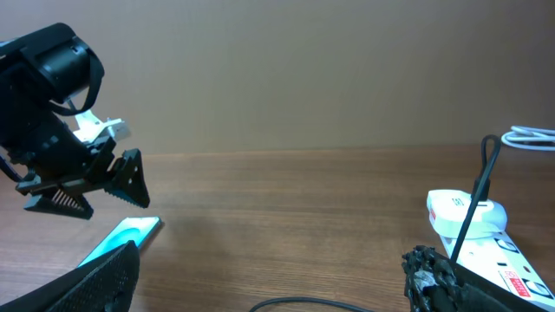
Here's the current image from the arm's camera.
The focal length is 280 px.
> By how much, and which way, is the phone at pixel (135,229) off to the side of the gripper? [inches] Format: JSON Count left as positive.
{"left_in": 8.3}
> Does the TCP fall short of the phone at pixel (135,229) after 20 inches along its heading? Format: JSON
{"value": false}
